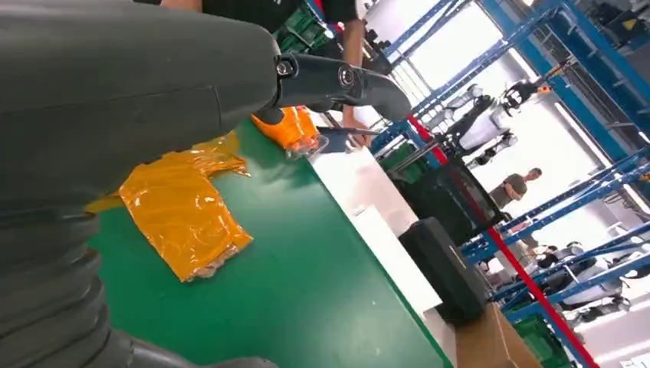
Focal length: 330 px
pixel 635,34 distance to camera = 2.0 meters.
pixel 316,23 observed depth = 2.3 meters.
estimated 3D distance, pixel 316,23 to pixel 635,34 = 2.0 meters.
